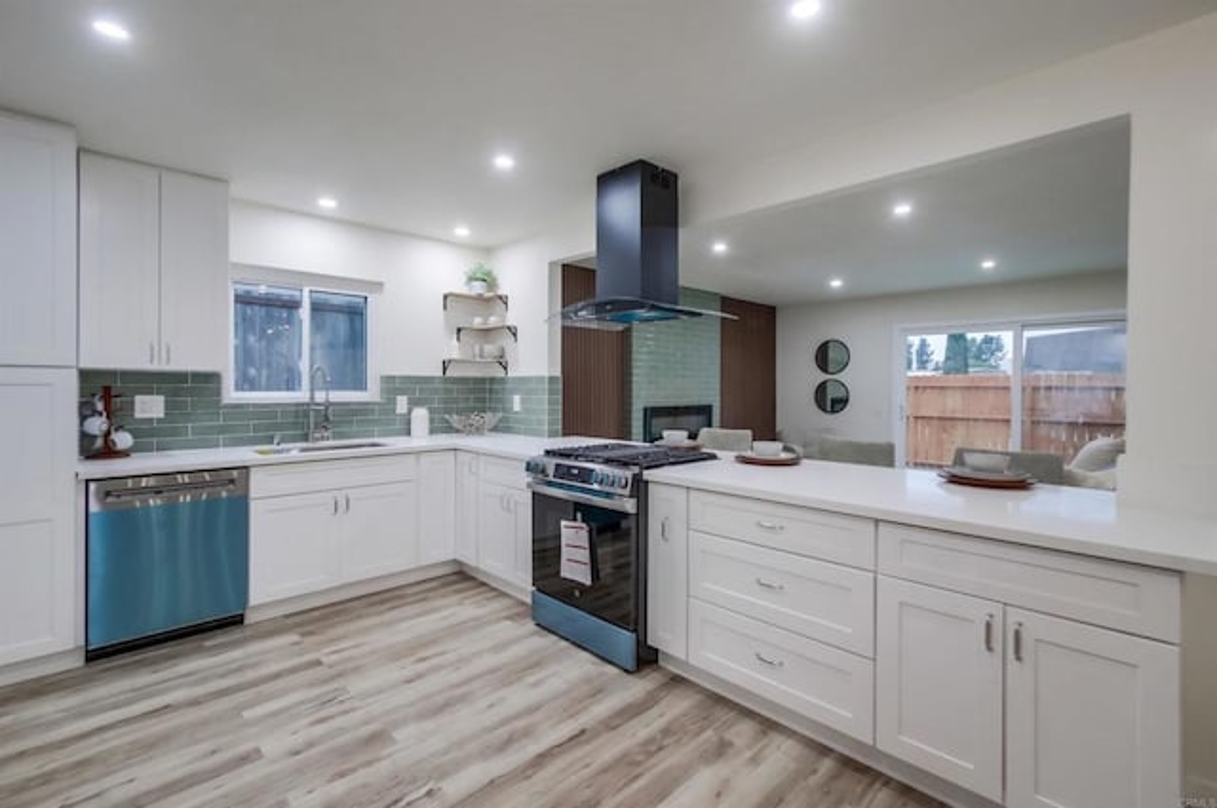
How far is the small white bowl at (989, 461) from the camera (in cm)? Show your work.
Opposite edges: (962, 458), (1010, 464)
Real span ≈ 19.1 cm
Apparent span = √((1010 - 962)² + (464 - 458)²) = 48 px
Focal length ≈ 570 px
Distance = focal length × real span / apparent span = 570 × 19.1 / 48 = 226.8 cm
